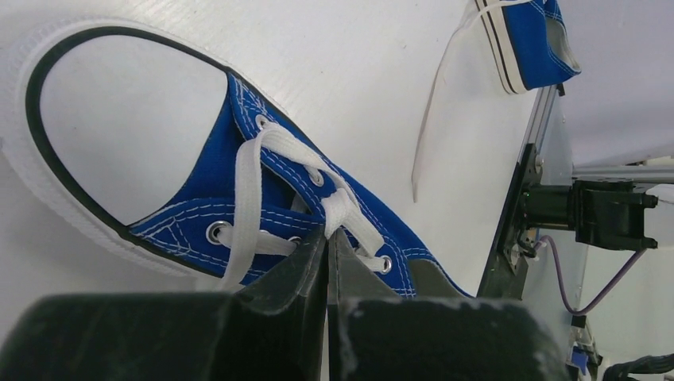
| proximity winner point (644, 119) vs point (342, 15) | point (342, 15) |
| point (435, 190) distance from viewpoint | 0.324m |
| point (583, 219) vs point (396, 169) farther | point (583, 219) |
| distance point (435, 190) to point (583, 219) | 0.231m |
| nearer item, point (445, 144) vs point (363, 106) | point (363, 106) |
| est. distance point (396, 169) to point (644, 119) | 0.614m |
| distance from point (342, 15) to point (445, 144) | 0.163m |
